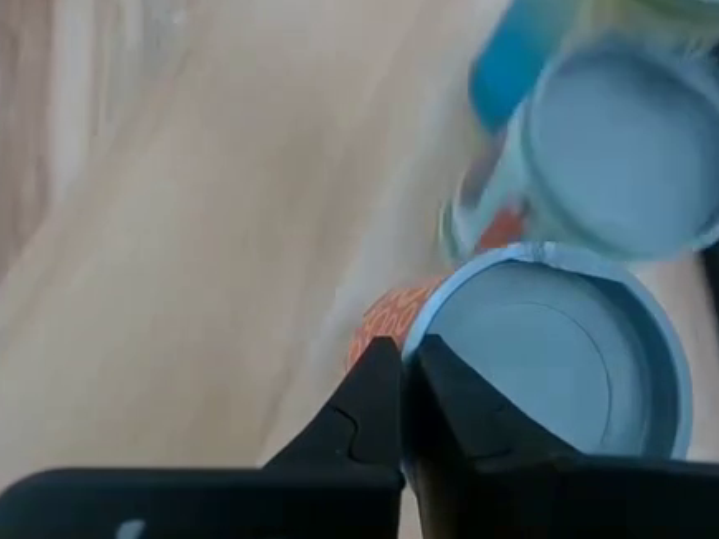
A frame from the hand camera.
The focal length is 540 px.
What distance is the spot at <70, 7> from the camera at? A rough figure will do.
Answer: That's 25 centimetres.
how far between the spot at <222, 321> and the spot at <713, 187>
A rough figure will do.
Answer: Just about 15 centimetres.
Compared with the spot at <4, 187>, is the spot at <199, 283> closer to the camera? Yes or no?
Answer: Yes.
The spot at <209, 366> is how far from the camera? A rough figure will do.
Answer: About 18 centimetres from the camera.
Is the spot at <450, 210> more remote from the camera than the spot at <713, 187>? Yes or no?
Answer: Yes.
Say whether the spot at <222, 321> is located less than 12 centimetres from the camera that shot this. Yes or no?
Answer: No.
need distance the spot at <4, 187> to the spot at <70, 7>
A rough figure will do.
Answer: Best guess: 9 centimetres.
